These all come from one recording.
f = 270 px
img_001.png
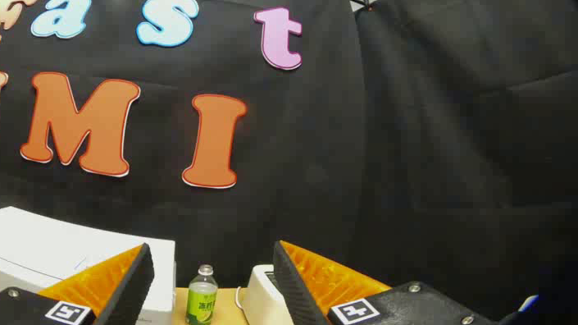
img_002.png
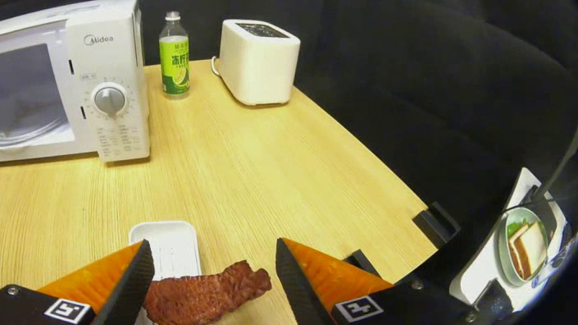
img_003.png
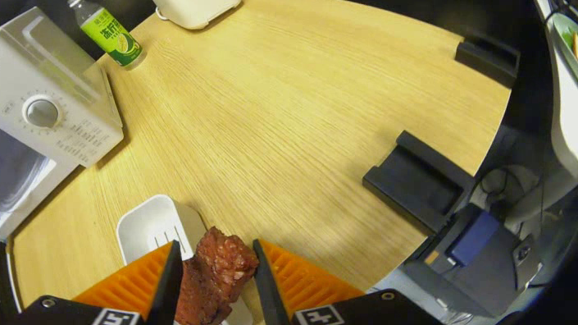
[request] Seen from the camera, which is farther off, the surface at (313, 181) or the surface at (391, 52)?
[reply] the surface at (391, 52)
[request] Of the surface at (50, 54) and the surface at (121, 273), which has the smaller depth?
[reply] the surface at (121, 273)
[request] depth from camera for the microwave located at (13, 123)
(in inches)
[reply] roughly 6.8 inches
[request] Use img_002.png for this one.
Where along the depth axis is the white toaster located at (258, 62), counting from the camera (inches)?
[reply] roughly 18.1 inches
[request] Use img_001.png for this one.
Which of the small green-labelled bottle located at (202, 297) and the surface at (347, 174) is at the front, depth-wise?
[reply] the small green-labelled bottle located at (202, 297)
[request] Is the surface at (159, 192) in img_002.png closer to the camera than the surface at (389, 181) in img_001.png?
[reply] yes
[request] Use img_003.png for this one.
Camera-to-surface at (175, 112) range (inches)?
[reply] roughly 12.6 inches
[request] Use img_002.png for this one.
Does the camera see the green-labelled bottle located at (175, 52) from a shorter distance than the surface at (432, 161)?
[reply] yes
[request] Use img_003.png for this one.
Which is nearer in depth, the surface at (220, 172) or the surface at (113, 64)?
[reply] the surface at (220, 172)
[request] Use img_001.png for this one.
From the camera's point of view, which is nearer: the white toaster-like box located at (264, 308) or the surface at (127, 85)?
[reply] the white toaster-like box located at (264, 308)
